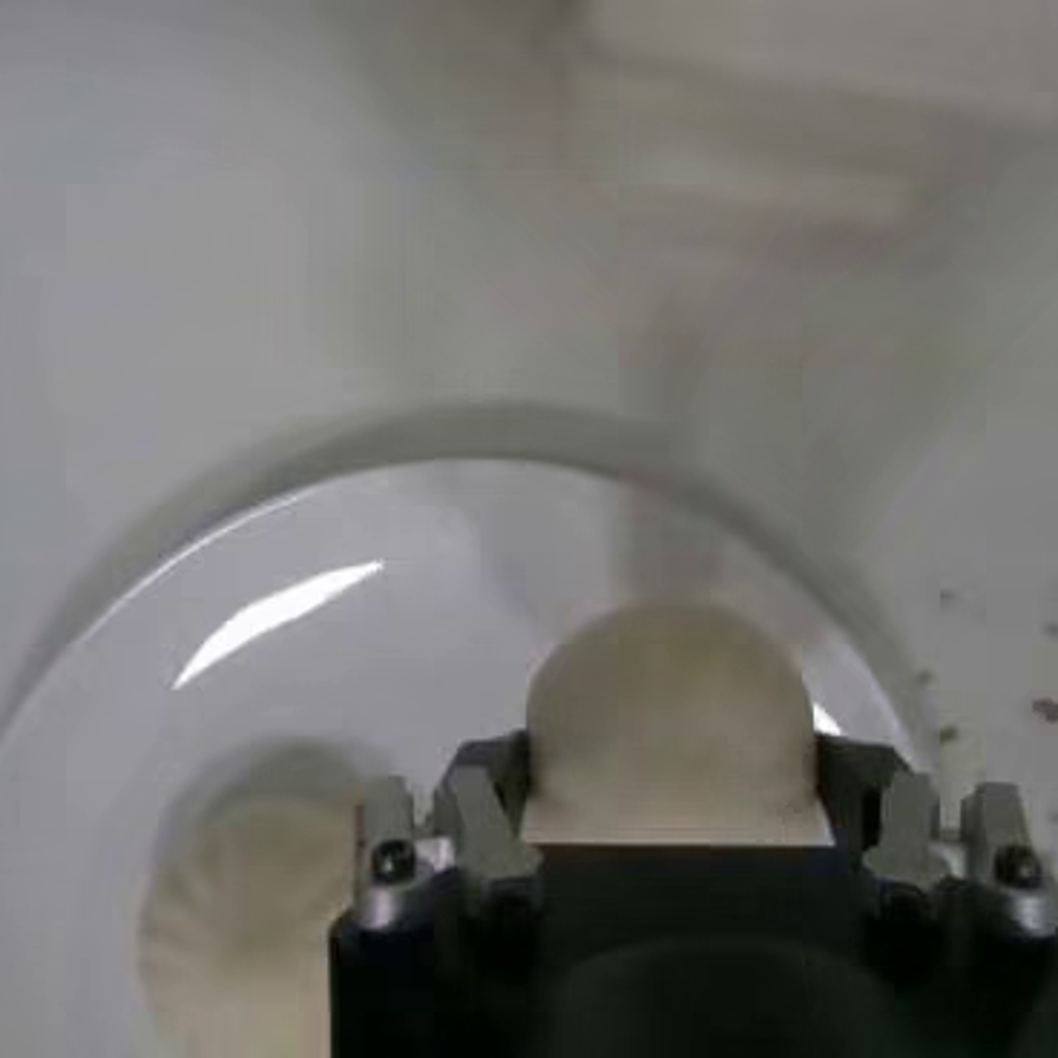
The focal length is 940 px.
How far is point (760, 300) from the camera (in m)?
0.351
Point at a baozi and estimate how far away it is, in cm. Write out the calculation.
Position in the image: (668, 720)
Opposite edges: (527, 723), (812, 723)
Span in the image = 812 − 527 = 285 px
Real span ≈ 6.8 cm
Depth = focal length × real span ÷ span in the image = 940 × 6.8 ÷ 285 = 22.4 cm
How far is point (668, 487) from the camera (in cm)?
34.3
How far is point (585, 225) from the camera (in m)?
0.344
